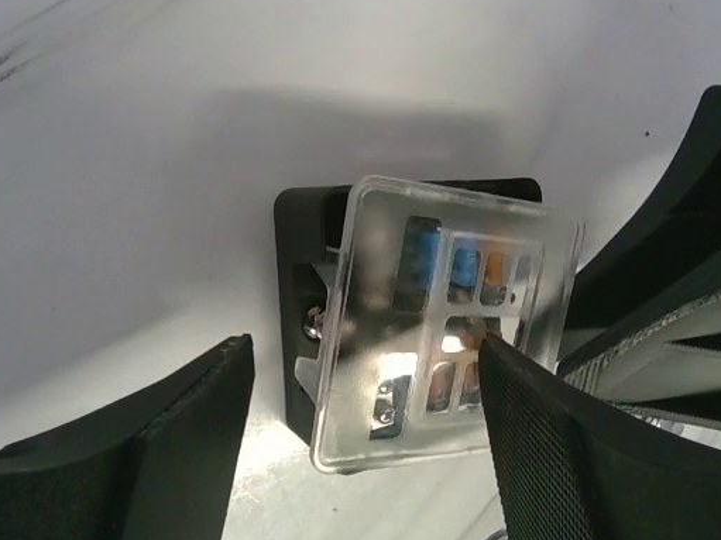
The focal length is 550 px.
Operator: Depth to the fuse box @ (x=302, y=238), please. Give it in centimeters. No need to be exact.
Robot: 16 cm
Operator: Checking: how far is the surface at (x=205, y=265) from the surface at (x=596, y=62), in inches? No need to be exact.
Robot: 8 in
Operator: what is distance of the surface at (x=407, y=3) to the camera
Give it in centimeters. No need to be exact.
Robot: 19 cm
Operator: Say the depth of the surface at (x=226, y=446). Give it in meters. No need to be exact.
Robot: 0.12 m
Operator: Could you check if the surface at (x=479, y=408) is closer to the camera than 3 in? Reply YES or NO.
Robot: NO
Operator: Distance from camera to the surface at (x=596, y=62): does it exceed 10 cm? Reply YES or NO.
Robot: YES
